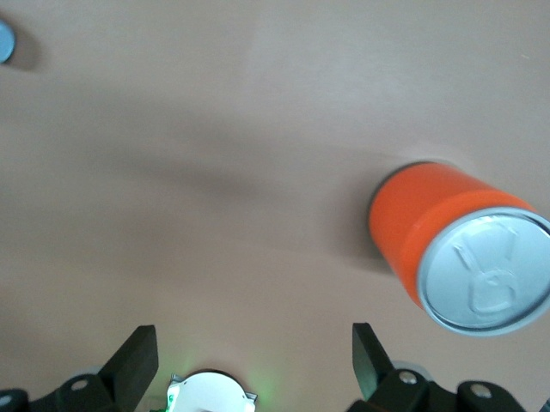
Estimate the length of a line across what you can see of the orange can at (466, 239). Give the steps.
Actual size: about 16.9 cm
Edge pixels: (430, 316), (492, 186)
Size in the image = sqrt((492 - 430)^2 + (316 - 186)^2) = 144 px
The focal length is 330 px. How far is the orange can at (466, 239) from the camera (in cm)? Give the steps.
Depth = focal length * actual size / size in the image = 330 * 16.9 / 144 = 38.7 cm
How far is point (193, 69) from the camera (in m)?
0.500
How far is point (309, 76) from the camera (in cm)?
49.9
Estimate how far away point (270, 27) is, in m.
0.479
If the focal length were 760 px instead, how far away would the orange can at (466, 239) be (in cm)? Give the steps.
Depth = focal length * actual size / size in the image = 760 * 16.9 / 144 = 89.2 cm
